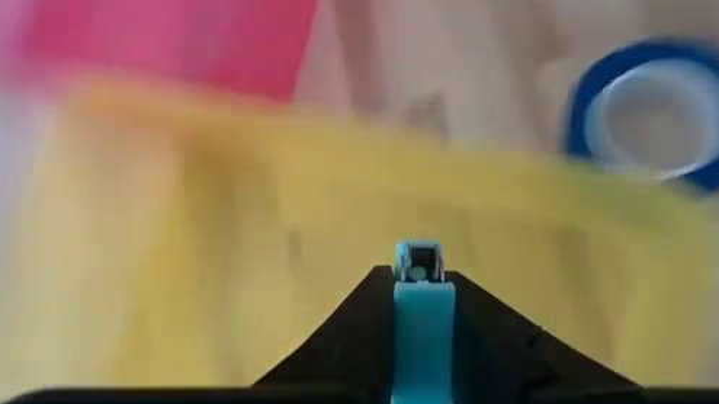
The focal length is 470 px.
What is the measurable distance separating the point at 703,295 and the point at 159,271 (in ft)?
0.821

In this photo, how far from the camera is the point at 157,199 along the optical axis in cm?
26.5

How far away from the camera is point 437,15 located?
0.224m

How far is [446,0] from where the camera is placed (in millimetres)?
224

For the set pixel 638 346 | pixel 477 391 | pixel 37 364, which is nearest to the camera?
pixel 477 391

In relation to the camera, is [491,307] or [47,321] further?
[47,321]

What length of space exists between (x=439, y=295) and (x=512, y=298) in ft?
0.374

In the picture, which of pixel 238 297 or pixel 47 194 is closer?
pixel 238 297

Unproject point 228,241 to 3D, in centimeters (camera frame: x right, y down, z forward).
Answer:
(-6.7, 2.0, 24.3)

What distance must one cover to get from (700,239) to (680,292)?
2.1 centimetres

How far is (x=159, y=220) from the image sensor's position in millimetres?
262

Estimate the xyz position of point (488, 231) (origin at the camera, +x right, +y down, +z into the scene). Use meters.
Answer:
(0.055, 0.013, 0.196)

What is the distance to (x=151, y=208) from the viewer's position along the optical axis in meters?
0.265

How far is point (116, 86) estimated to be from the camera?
0.293 meters

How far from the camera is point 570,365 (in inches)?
2.46

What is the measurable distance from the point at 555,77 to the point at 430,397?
0.525 feet

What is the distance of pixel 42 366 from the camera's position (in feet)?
0.895

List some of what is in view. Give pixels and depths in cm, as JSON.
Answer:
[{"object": "yellow bin", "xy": [196, 276], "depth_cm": 24.6}]
